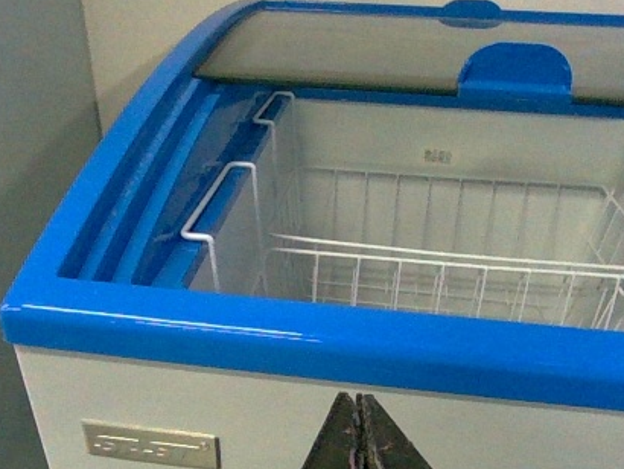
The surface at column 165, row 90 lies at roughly 0.43 m from the camera.
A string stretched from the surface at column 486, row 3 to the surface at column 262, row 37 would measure 0.28 m.
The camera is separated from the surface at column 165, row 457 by 0.30 m.
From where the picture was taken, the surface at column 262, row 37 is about 0.59 m away.
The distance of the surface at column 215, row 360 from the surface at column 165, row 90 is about 0.24 m.
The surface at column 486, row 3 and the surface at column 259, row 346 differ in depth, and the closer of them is the surface at column 259, row 346.
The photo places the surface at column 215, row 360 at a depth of 0.26 m.
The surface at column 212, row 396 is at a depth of 0.28 m.
